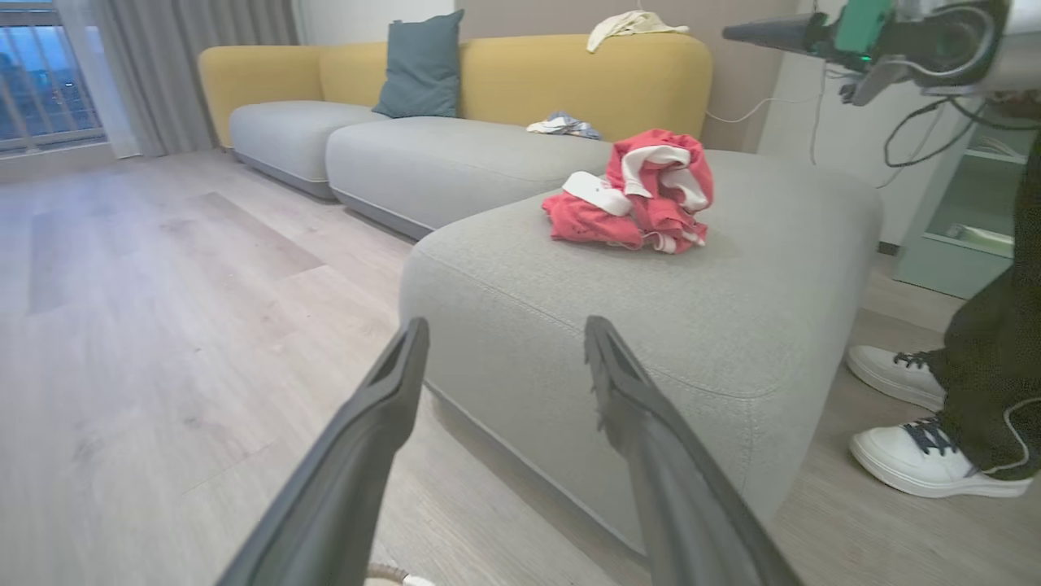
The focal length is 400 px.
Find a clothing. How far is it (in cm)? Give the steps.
Location: (642, 196)
Endpoints: (567, 179), (713, 197)
Apparent span = sqrt((713 - 567)**2 + (197 - 179)**2) = 147 px
True span ~ 18.8 cm
Depth = focal length * true span / apparent span = 400 * 18.8 / 147 = 51.2 cm
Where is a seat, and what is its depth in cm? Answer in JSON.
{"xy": [733, 309], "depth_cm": 41.8}
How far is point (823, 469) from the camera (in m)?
0.656
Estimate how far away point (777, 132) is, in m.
1.414
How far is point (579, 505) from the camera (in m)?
0.476
